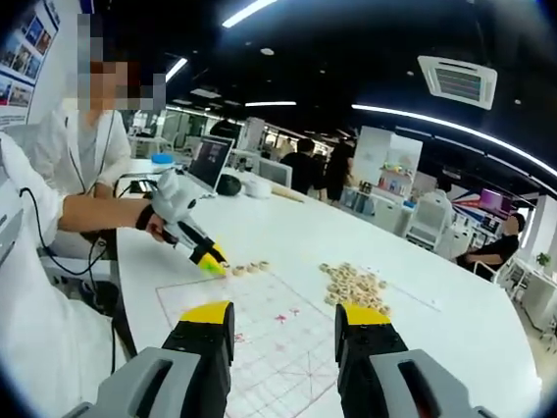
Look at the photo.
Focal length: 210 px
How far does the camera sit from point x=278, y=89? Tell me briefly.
The camera is separated from point x=278, y=89 by 419.3 centimeters.
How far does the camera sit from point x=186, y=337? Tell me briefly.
The camera is separated from point x=186, y=337 by 6.8 centimeters.
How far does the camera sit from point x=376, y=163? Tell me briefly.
The camera is separated from point x=376, y=163 by 411.0 centimeters.
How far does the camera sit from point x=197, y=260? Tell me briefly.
The camera is separated from point x=197, y=260 by 33.9 centimeters.
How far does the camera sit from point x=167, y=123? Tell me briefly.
The camera is separated from point x=167, y=123 by 461.8 centimeters.
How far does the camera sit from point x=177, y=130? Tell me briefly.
The camera is separated from point x=177, y=130 by 480.1 centimeters.
